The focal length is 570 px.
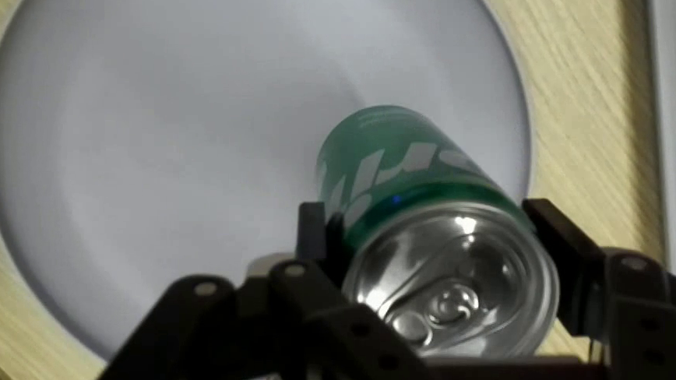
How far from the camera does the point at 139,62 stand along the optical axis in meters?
0.27

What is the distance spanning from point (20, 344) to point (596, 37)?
0.35m

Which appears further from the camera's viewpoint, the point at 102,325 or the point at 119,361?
the point at 102,325

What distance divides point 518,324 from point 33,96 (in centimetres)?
24.3

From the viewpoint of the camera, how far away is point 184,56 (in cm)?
27.0

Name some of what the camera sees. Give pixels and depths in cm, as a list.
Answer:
- green Sprite can (402, 161): 15.8 cm

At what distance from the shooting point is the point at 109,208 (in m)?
0.29

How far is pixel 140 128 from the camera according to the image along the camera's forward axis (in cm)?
27.9

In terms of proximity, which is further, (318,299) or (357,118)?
(357,118)

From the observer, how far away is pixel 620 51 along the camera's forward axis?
0.29 m

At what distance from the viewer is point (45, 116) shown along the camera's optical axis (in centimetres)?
27.3

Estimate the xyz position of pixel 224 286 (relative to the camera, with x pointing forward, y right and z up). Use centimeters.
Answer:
(11.7, -2.3, -2.0)

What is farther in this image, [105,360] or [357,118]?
[105,360]

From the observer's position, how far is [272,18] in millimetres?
267

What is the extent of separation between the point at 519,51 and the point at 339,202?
0.553 feet

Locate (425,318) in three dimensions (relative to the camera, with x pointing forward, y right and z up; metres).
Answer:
(0.140, 0.021, -0.031)

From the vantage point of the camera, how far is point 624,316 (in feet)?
0.34

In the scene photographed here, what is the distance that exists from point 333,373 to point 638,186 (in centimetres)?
27.1
